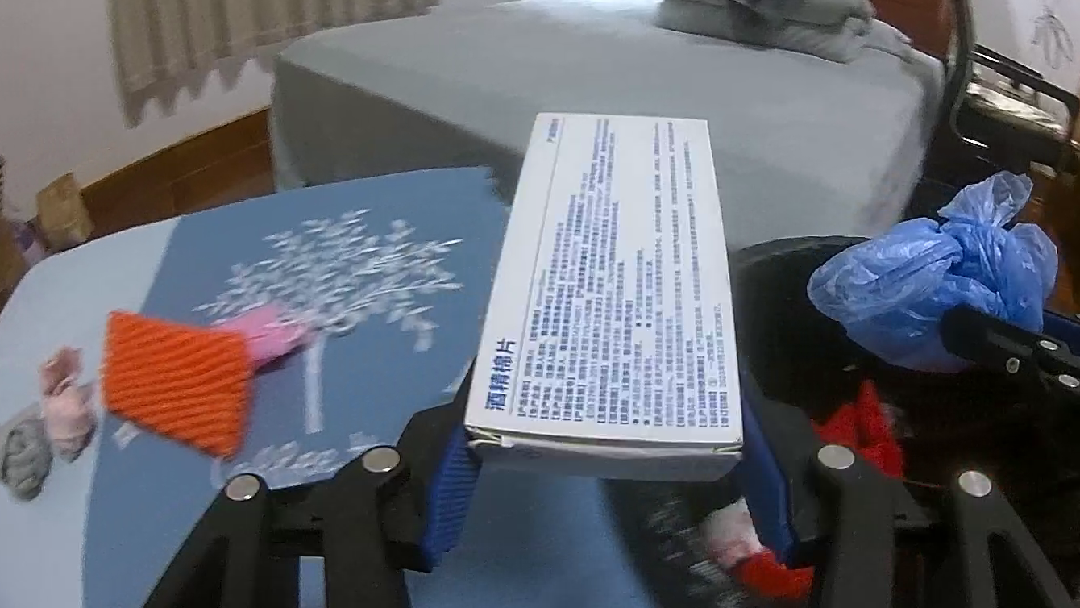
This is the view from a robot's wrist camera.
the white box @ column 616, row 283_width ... 5.3 centimetres
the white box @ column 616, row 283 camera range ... 11.0 centimetres
